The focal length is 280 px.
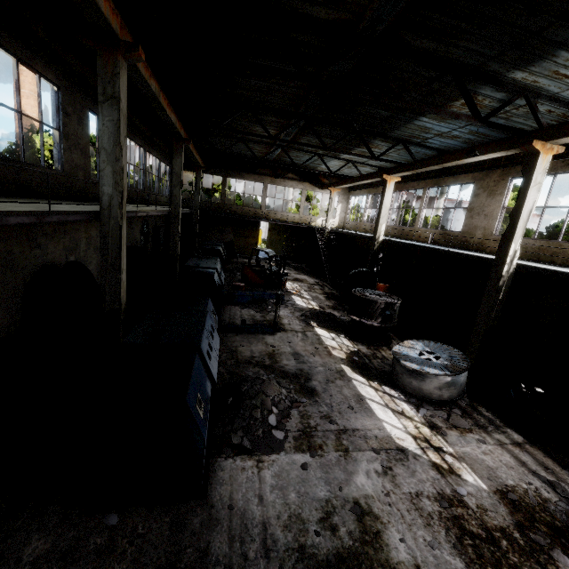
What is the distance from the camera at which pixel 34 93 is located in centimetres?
6369

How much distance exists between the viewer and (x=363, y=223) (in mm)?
26781

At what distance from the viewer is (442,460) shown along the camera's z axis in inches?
236

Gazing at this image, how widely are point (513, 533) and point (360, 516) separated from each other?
8.36 feet

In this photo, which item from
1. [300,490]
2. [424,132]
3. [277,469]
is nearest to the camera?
[300,490]

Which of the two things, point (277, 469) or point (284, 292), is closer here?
point (277, 469)

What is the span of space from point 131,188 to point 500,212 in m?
19.4

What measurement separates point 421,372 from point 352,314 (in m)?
4.50

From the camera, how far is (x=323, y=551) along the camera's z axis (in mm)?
4039

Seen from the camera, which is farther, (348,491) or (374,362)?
(374,362)

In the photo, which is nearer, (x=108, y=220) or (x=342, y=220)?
(x=108, y=220)

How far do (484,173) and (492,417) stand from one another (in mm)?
12156

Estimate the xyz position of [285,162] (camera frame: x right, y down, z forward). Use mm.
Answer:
(129, -11863, 27609)

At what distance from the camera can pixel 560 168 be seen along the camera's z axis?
36.2 ft

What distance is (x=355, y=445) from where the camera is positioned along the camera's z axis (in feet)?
19.9

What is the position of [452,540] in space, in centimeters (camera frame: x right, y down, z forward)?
(261, 398, 443)

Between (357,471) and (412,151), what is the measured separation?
1839cm

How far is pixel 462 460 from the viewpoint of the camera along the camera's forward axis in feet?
20.0

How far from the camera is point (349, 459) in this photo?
5707 mm

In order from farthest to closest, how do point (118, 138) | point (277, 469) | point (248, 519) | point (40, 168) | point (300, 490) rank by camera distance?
point (40, 168) → point (118, 138) → point (277, 469) → point (300, 490) → point (248, 519)

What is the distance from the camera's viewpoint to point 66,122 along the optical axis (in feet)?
31.8

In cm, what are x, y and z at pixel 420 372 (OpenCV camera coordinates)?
(375, 242, 787)

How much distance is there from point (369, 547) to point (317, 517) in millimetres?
805
